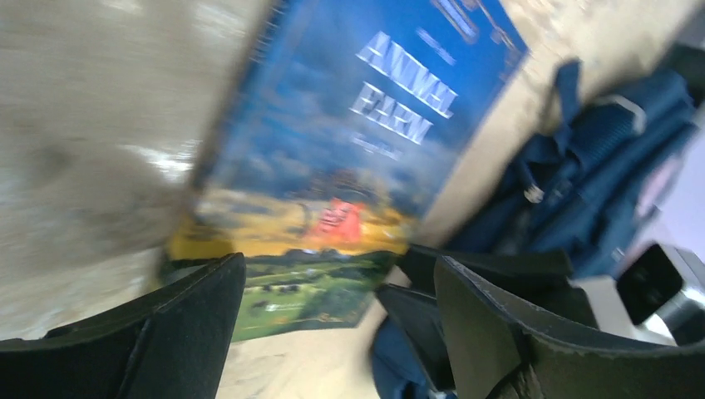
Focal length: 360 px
Estimate the distance between the camera and the surface at [229, 93]. -> Roughly 122 millimetres.
Between the surface at [366, 303] and the surface at [521, 26], which is further from where the shot was taken? -> The surface at [366, 303], I'd say.
Estimate the distance between the camera and the surface at [443, 287]. -> Around 131 millimetres.
How far is the surface at [658, 133] from where the picture was taken? -> 340 millimetres or so.
Can you tell how far the surface at [366, 317] is from the camera? -> 304 millimetres from the camera.
Is the gap between the camera and the surface at [207, 146] smaller than 80 millimetres? (yes/no) -> No
